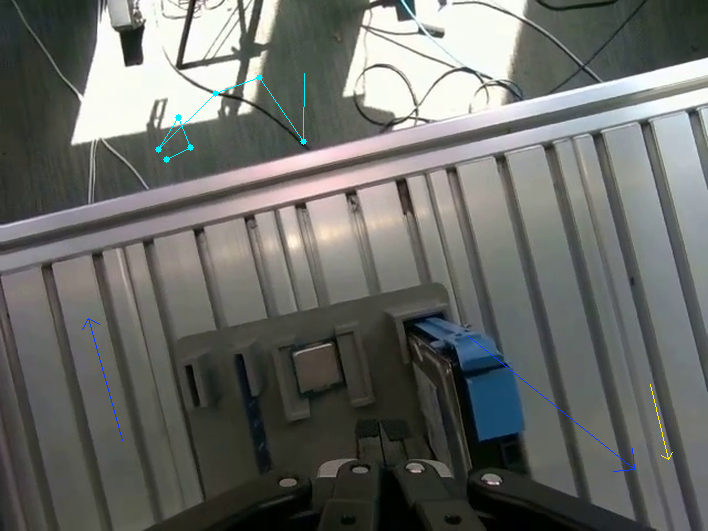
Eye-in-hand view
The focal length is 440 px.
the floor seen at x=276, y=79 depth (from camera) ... 118.6 centimetres.
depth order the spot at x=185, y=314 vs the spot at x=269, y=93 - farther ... The spot at x=269, y=93.
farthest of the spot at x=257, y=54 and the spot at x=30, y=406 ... The spot at x=257, y=54.
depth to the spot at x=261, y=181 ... 33.8 centimetres.
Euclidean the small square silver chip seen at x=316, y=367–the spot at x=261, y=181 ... 14.7 centimetres.
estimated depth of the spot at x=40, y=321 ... 33.2 centimetres.
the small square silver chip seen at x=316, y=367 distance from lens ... 31.7 centimetres.
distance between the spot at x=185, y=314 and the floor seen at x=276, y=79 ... 101.8 centimetres.
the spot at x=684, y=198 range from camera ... 34.4 centimetres.
